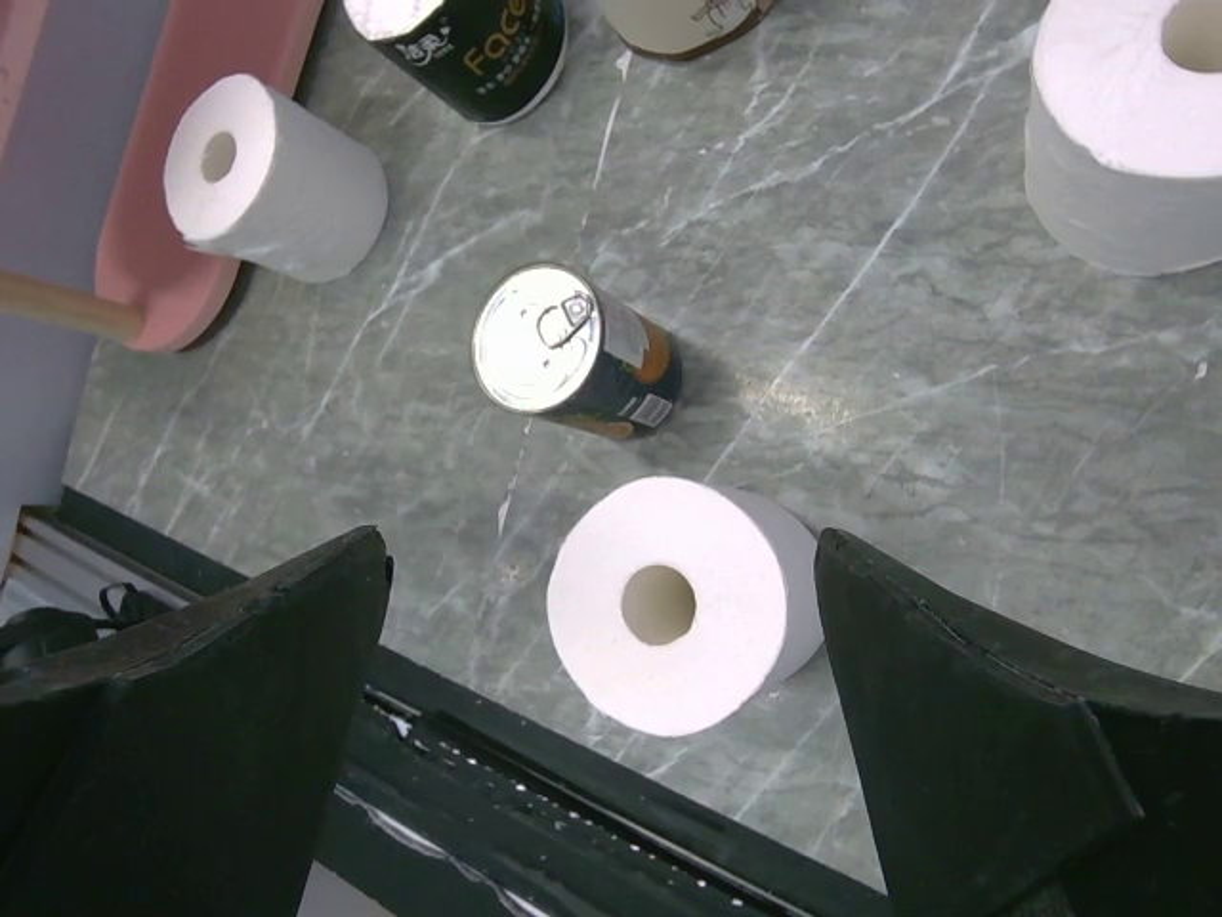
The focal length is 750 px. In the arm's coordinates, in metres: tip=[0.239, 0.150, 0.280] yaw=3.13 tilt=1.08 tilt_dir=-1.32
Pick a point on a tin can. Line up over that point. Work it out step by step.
Tin can: at (562, 354)
Going straight down, the gripper lands at: (856, 556)
Offset right in the image ≈ -0.109 m
Offset up in the image ≈ 0.094 m
Image right, in the arm's axes = (cos(yaw), sin(yaw)) = (cos(3.13), sin(3.13)) = (-1.000, 0.012)
Image up, in the arm's axes = (-sin(yaw), cos(yaw)) = (-0.012, -1.000)
Move = offset right · image right + offset up · image up = -0.109 · (-1.000, 0.012) + 0.094 · (-0.012, -1.000) = (0.108, -0.095) m
Target = tip + move = (0.239, 0.150) + (0.108, -0.095) = (0.347, 0.055) m
Length of the move = √(0.108² + (-0.095)²) = 0.144 m
Lined up to begin with (within 0.02 m)? 0.144 ≥ 0.02, so no
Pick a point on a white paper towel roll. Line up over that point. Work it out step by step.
White paper towel roll: at (680, 591)
Going straight down, the gripper lands at: (856, 556)
Offset right in the image ≈ -0.061 m
Offset up in the image ≈ -0.016 m
Image right, in the arm's axes = (cos(yaw), sin(yaw)) = (cos(3.13), sin(3.13)) = (-1.000, 0.012)
Image up, in the arm's axes = (-sin(yaw), cos(yaw)) = (-0.012, -1.000)
Move = offset right · image right + offset up · image up = -0.061 · (-1.000, 0.012) + (-0.016) · (-0.012, -1.000) = (0.061, 0.015) m
Target = tip + move = (0.239, 0.150) + (0.061, 0.015) = (0.300, 0.165) m
Length of the move = √(0.061² + 0.015²) = 0.063 m
Lined up to begin with (within 0.02 m)? 0.063 ≥ 0.02, so no
